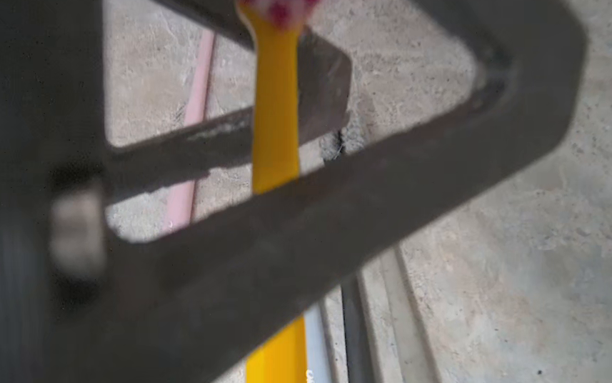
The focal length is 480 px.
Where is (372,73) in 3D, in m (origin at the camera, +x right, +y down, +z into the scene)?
(0.031, -0.051, 0.237)

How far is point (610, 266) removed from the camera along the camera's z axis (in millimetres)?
191

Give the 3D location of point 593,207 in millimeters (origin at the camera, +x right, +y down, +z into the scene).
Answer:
(112, 7, 197)

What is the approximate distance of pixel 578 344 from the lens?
0.621 ft

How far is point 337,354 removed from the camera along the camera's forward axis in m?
0.218

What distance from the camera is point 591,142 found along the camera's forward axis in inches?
7.93

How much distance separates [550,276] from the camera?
197 mm

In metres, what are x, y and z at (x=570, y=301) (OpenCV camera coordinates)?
(0.102, 0.041, 0.193)

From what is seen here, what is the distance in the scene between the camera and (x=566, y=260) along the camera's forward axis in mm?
196

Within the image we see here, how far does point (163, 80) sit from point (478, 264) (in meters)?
0.192

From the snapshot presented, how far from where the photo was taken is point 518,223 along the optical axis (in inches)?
8.04

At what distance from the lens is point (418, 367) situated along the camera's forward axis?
0.673 ft

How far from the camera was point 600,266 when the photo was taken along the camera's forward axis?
19.2 centimetres
